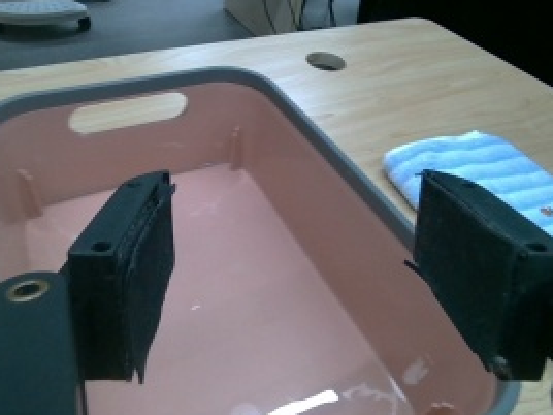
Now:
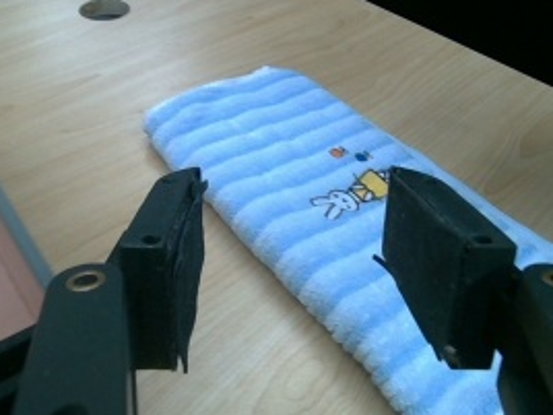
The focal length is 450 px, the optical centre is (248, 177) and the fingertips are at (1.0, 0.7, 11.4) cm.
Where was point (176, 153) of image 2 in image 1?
[415, 188]
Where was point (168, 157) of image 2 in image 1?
[406, 190]
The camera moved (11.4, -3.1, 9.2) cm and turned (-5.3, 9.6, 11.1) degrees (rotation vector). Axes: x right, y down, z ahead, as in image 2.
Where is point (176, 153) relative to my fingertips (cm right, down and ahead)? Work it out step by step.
Same point in image 1: (415, 188)
Lens distortion: small
Without the rotation = (415, 188) rotated by (5.3, -9.6, -11.1) degrees = (330, 123)
Parallax in x = 330 - 176 = 154 px
Pixels from centre = 330 - 248 = 82 px
Depth = (focal length · move right - pixels from centre · move ahead) / parallax = (450 · 11.4 - 82 · 9.2) / 154 = (5130 - 754.4) / 154 = 4375.6 / 154 = 28.4 cm
Right of the camera = (x - centre x) · depth / focal length = (176 - 248) · 28.4 / 450 = -4.5 cm
Down from the camera = (y - centre y) · depth / focal length = (153 - 177) · 28.4 / 450 = -1.5 cm
Offset = (right, down, depth) - fingertips = (-4.5, -1.5, 28.4) - (1.0, 0.7, 11.4) = (-5.5, -2.2, 17.0) cm
Between the fingers? no
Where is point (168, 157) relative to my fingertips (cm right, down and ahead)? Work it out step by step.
Same point in image 1: (406, 190)
Lens distortion: small
Without the rotation = (406, 190) rotated by (5.3, -9.6, -11.1) degrees = (322, 126)
Parallax in x = 322 - 168 = 154 px
Pixels from centre = 322 - 248 = 74 px
Depth = (focal length · move right - pixels from centre · move ahead) / parallax = (450 · 11.4 - 74 · 9.2) / 154 = (5130 - 680.8) / 154 = 4449.2 / 154 = 28.9 cm
Right of the camera = (x - centre x) · depth / focal length = (168 - 248) · 28.9 / 450 = -5.1 cm
Down from the camera = (y - centre y) · depth / focal length = (157 - 177) · 28.9 / 450 = -1.3 cm
Offset = (right, down, depth) - fingertips = (-5.1, -1.3, 28.9) - (1.0, 0.7, 11.4) = (-6.1, -2.0, 17.5) cm
Between the fingers? no
